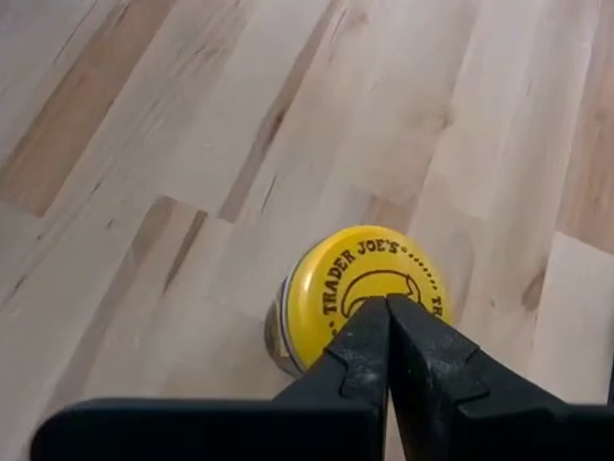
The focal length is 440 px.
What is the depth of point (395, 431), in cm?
22.3
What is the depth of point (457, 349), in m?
0.073
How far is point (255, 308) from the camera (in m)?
0.225
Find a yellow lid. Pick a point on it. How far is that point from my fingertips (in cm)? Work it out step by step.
Where the fingertips would meet: pixel (380, 314), depth ≈ 11.0 cm
Yellow lid: pixel (369, 262), depth ≈ 12.2 cm
Forward = object depth − fingertip depth = 12.2 − 11.0 = 1.2 cm
Right of the fingertips ≈ -0.2 cm
Down from the fingertips ≈ -1.2 cm
Distance = √(forward² + right² + down²) = √(1.2² + (-0.2)² + (-1.2)²) = 1.7 cm
